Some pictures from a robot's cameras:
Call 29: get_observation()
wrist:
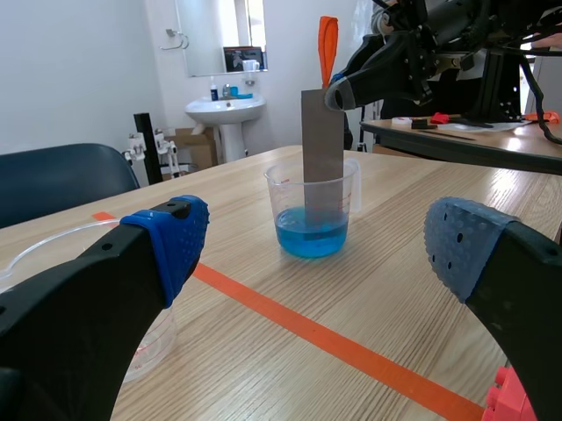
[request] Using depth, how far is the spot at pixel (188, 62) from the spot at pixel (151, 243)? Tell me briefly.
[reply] I get 2.57 metres.
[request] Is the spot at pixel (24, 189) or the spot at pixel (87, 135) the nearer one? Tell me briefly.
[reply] That would be the spot at pixel (24, 189).
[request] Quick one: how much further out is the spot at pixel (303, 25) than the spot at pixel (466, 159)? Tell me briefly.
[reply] Looks like 1.70 metres.
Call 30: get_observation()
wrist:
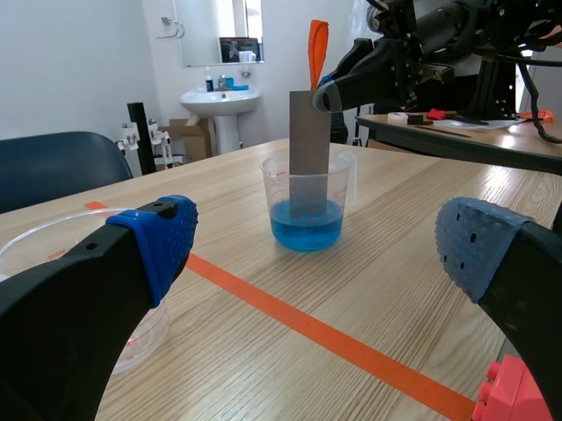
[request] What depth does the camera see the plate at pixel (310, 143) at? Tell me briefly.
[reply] Estimated at 0.35 metres.
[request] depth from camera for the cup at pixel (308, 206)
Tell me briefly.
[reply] 0.33 metres.
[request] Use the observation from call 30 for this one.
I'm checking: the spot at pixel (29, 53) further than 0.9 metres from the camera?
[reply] yes
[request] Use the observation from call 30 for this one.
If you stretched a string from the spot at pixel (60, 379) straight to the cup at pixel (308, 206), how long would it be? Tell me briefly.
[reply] About 0.27 metres, straight-line.
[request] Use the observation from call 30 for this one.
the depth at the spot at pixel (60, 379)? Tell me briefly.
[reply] Roughly 0.07 metres from the viewpoint.
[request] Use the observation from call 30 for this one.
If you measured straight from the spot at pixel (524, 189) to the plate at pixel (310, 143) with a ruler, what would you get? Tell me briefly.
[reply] Estimated: 0.37 metres.
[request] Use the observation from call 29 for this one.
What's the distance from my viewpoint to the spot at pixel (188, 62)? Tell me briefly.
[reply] Approximately 2.35 metres.
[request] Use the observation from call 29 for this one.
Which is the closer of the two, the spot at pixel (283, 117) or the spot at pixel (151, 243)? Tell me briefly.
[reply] It looks like the spot at pixel (151, 243) is nearer.
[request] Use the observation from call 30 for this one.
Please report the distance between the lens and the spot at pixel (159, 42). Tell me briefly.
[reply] It's about 2.21 metres away.
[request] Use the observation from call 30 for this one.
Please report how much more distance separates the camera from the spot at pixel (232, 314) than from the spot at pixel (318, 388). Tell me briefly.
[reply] Just about 0.07 metres.
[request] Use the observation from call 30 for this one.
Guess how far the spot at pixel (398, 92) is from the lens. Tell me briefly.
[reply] That's 0.32 metres.
